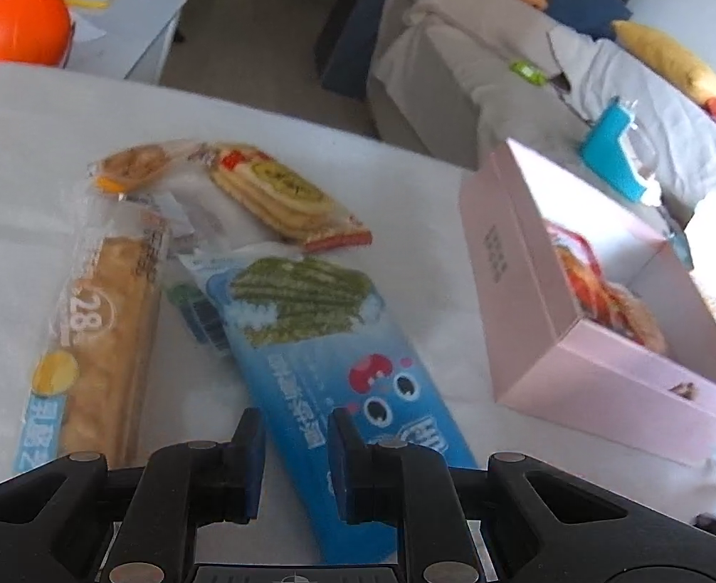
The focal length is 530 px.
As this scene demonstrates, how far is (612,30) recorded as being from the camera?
63.14 inches

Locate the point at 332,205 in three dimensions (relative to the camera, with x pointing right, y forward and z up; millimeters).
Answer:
(-13, 274, 44)

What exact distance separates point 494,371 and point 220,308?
0.156 metres

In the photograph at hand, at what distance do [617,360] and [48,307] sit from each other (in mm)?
265

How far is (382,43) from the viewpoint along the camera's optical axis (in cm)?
171.2

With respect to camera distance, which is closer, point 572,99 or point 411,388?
point 411,388

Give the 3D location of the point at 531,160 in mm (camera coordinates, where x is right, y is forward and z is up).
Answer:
(134, 386, 99)

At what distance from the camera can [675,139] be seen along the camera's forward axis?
4.084 feet

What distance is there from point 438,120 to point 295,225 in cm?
107.3

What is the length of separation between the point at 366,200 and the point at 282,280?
14.3 centimetres

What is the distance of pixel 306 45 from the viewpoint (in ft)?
7.258

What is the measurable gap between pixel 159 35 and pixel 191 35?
4.170 ft

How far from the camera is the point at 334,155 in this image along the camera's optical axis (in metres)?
0.379

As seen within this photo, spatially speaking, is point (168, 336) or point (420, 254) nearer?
point (168, 336)

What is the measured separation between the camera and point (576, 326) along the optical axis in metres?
0.236

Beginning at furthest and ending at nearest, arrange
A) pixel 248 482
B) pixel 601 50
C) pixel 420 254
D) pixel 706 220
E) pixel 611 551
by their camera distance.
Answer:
pixel 601 50 > pixel 706 220 > pixel 420 254 > pixel 248 482 > pixel 611 551

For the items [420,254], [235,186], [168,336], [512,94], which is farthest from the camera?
[512,94]

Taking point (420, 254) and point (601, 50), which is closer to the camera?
point (420, 254)

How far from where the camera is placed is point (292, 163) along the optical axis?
0.345 meters

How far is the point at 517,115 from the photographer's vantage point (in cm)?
108.0

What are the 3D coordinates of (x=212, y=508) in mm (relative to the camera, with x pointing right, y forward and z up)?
(-26, 89, -40)

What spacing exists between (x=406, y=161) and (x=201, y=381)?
286 millimetres

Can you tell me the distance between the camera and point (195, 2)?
2092mm
